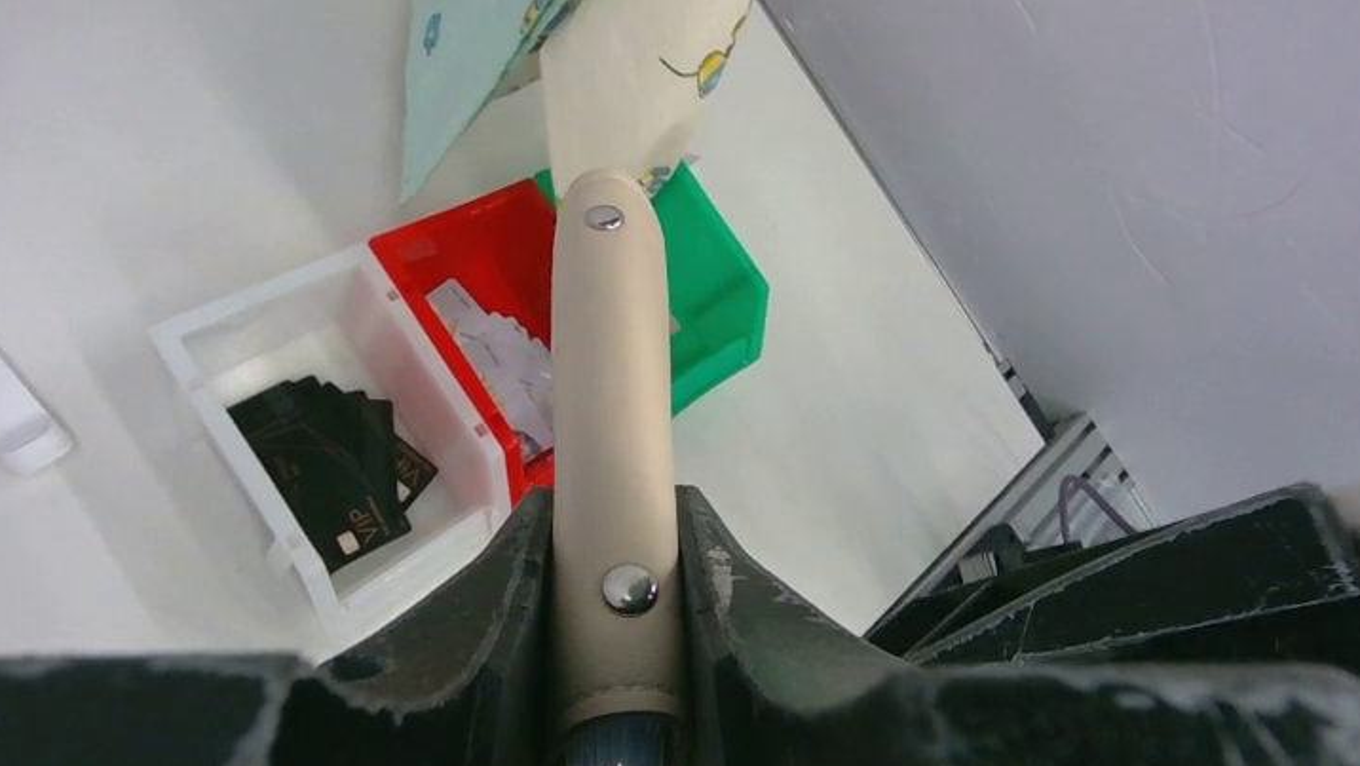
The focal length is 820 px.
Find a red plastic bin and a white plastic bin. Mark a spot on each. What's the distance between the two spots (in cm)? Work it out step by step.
Red plastic bin: pixel (481, 246), depth: about 54.2 cm
White plastic bin: pixel (325, 325), depth: about 50.2 cm
Offset across the image: about 10.5 cm
Depth offset = 54.2 - 50.2 = 4.0 cm
Total distance = sqrt(offset across the image^2 + depth offset^2) = sqrt(10.5^2 + 4.0^2) = 11.2 cm
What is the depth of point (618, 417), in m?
0.120
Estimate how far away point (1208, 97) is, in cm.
65.9
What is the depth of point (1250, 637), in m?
0.162
